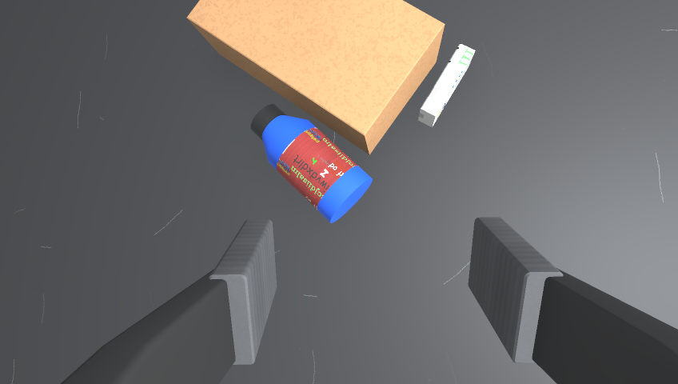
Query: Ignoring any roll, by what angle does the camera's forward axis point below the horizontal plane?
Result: 79 deg.
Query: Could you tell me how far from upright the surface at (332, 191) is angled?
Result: 78 deg.
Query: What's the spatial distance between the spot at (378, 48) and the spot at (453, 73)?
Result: 7 centimeters.
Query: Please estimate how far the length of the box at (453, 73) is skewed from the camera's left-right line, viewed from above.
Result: 58 deg.
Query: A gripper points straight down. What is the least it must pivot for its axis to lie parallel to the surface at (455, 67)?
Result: 90 deg.
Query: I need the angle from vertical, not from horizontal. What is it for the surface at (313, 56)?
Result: 90 deg.
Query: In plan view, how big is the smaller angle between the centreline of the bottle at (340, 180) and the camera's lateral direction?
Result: 44 deg.
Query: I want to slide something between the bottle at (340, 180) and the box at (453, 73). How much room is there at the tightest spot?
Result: 7 centimeters.
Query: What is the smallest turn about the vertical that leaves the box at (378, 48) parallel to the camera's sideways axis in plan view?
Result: 36 deg.
